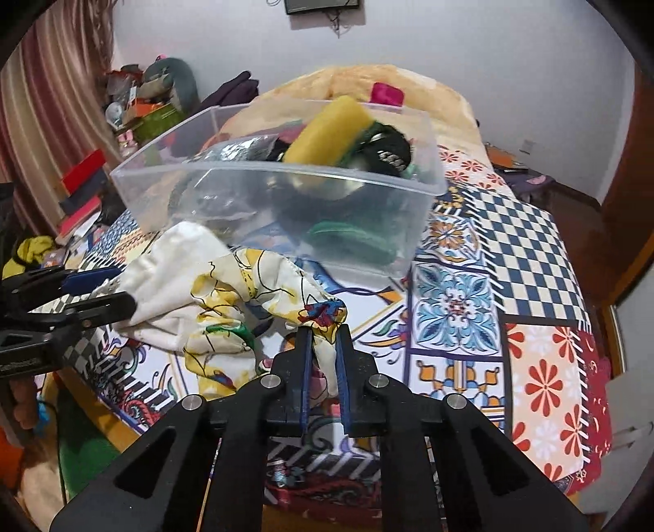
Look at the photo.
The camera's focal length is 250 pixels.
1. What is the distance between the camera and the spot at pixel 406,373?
12cm
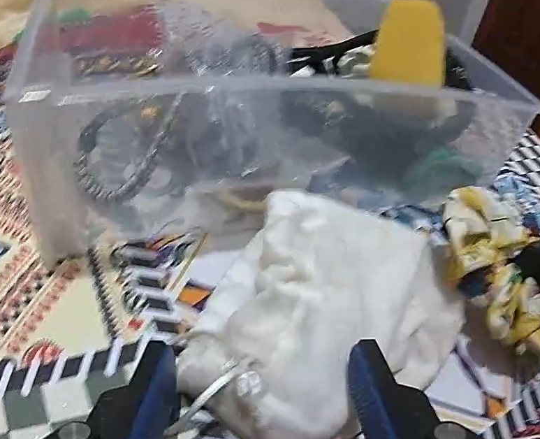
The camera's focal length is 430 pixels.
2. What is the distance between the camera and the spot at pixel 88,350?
13cm
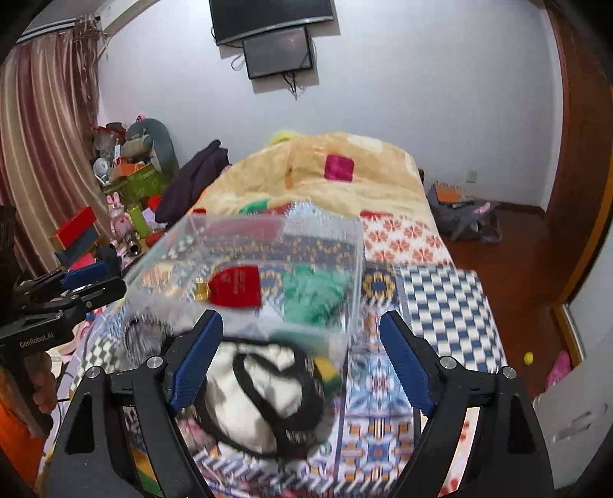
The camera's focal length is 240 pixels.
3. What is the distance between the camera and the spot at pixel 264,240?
34cm
